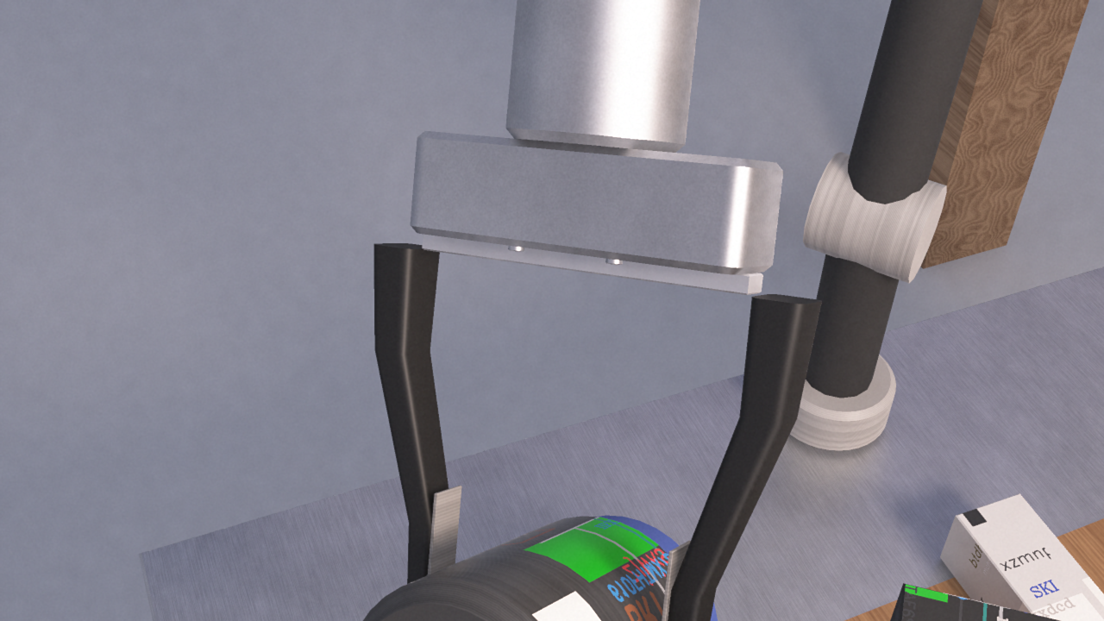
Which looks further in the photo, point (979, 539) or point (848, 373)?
point (848, 373)

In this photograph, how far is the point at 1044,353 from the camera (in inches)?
34.06

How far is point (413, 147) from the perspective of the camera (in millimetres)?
2257

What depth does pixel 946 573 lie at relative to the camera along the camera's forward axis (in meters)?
0.73

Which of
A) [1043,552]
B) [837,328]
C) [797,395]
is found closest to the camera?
[797,395]

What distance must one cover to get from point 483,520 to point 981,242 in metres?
1.50

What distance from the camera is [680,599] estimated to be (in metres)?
0.39

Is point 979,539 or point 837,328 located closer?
point 979,539

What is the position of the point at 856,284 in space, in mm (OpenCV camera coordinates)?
(171, -15, 723)

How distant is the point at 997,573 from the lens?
689mm

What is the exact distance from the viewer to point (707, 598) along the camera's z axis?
1.284 feet

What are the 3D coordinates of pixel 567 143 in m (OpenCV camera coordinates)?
(0.005, -0.050, 0.389)

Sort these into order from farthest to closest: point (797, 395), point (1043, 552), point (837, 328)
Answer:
point (837, 328)
point (1043, 552)
point (797, 395)

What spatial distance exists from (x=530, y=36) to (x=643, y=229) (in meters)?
0.07

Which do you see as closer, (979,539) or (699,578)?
(699,578)

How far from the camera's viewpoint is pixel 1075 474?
0.79m

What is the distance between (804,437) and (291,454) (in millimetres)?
1084

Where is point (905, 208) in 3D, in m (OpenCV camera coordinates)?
(0.187, -0.054, 0.683)

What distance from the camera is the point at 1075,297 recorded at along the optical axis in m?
0.91

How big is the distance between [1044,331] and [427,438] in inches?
23.00

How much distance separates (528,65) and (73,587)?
1399mm

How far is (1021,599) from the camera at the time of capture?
0.67 metres

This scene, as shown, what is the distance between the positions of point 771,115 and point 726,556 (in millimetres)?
2034
